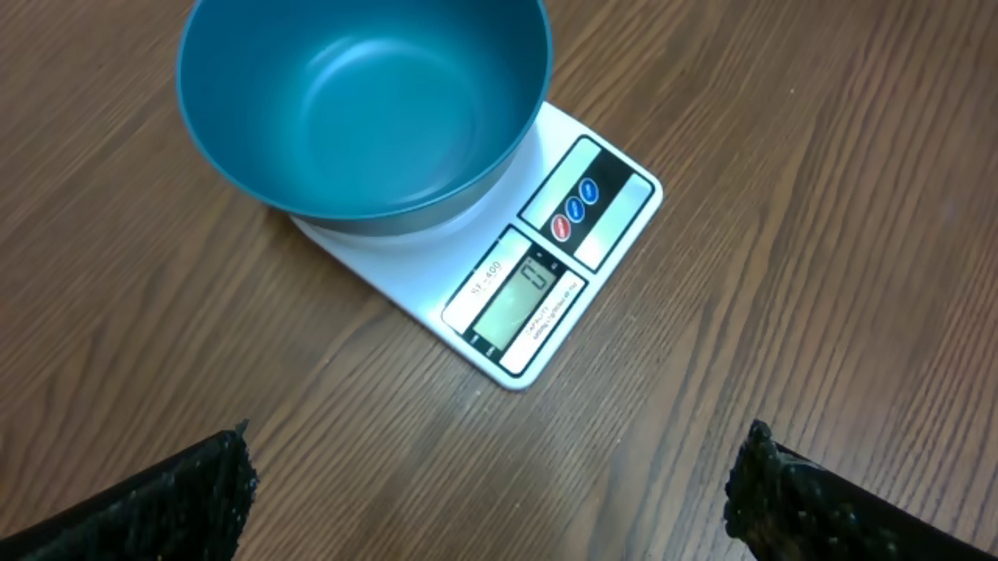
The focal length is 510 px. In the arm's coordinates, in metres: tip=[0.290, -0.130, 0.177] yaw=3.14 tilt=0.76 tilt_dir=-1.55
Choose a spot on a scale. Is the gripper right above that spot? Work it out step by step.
Scale: pixel (496, 275)
Going straight down, the gripper lands at: (505, 448)
Offset right in the image ≈ -0.005 m
Offset up in the image ≈ 0.092 m
Image right, in the arm's axes = (cos(yaw), sin(yaw)) = (cos(3.14), sin(3.14)) = (-1.000, 0.002)
Image up, in the arm's axes = (-sin(yaw), cos(yaw)) = (-0.002, -1.000)
Move = offset right × image right + offset up × image up = -0.005 × (-1.000, 0.002) + 0.092 × (-0.002, -1.000) = (0.005, -0.092) m
Goal = tip + move = (0.290, -0.130) + (0.005, -0.092) = (0.295, -0.222) m
Length of the move = √(0.005² + (-0.092)²) = 0.092 m
Lined up (within 0.02 m)? 0.092 ≥ 0.02, so no
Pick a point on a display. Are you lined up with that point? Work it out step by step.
Display: pixel (532, 281)
Going straight down, the gripper lands at: (505, 448)
Offset right in the image ≈ 0.015 m
Offset up in the image ≈ 0.089 m
Image right, in the arm's axes = (cos(yaw), sin(yaw)) = (cos(3.14), sin(3.14)) = (-1.000, 0.002)
Image up, in the arm's axes = (-sin(yaw), cos(yaw)) = (-0.002, -1.000)
Move = offset right × image right + offset up × image up = 0.015 × (-1.000, 0.002) + 0.089 × (-0.002, -1.000) = (-0.015, -0.089) m
Goal = tip + move = (0.290, -0.130) + (-0.015, -0.089) = (0.275, -0.219) m
Length of the move = √((-0.015)² + (-0.089)²) = 0.090 m
Lined up (within 0.02 m)? 0.090 ≥ 0.02, so no
